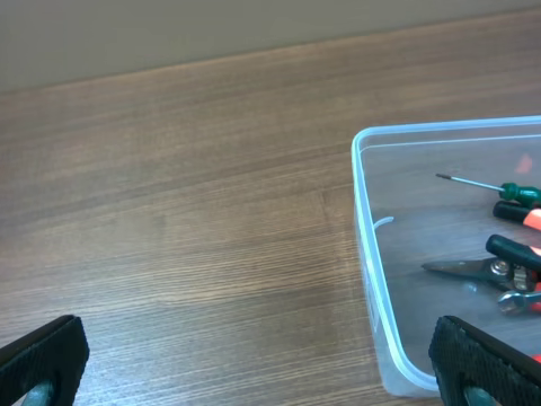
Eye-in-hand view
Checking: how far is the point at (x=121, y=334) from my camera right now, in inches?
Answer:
12.0in
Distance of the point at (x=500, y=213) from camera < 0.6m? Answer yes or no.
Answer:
Yes
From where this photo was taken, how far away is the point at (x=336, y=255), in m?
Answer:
0.334m
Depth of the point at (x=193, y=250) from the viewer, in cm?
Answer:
35.0cm
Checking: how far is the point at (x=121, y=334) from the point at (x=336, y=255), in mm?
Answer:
199mm
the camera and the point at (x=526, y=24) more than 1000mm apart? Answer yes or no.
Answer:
No
